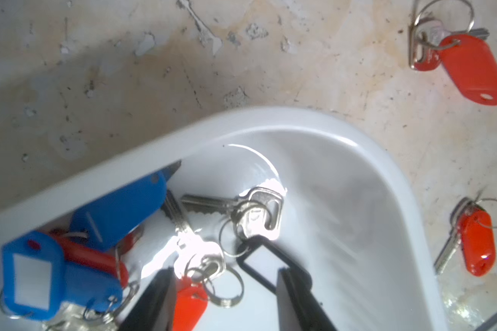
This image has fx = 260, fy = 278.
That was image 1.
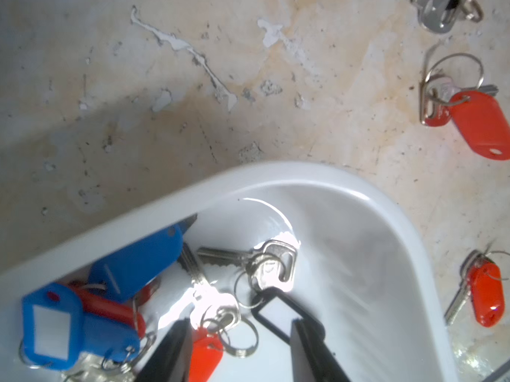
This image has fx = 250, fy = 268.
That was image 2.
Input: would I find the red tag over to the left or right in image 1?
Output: right
